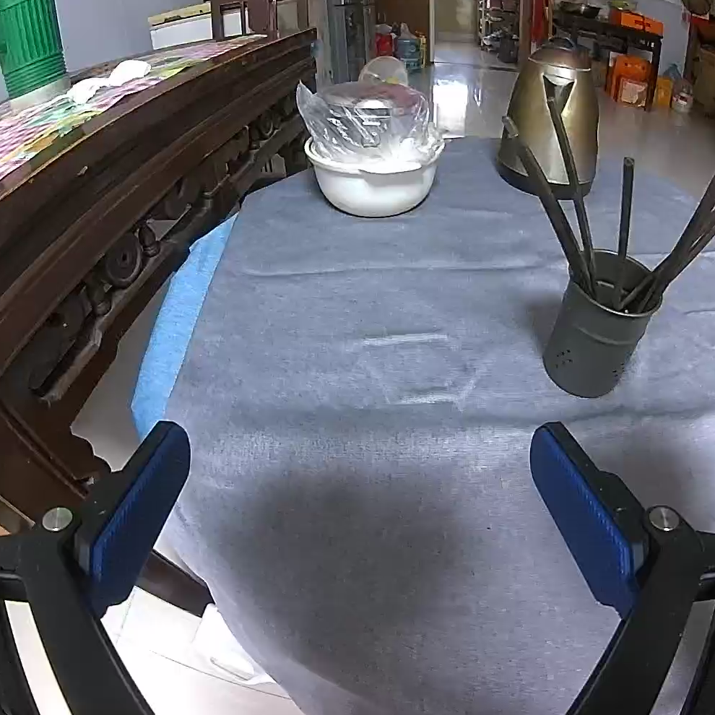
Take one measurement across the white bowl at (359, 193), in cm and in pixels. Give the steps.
Actual size ≈ 14.9 cm
Edge pixels: (316, 176), (431, 186)
Size in pixels = √((431 - 316)² + (186 - 176)²) = 115 px
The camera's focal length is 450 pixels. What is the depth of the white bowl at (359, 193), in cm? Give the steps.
Depth = focal length · actual size / size in pixels = 450 · 14.9 / 115 = 58.3 cm
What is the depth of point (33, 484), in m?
0.30
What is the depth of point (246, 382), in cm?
37.0
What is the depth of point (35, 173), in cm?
28.0
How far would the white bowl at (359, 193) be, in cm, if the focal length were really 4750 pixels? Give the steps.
Depth = focal length · actual size / size in pixels = 4750 · 14.9 / 115 = 615.4 cm
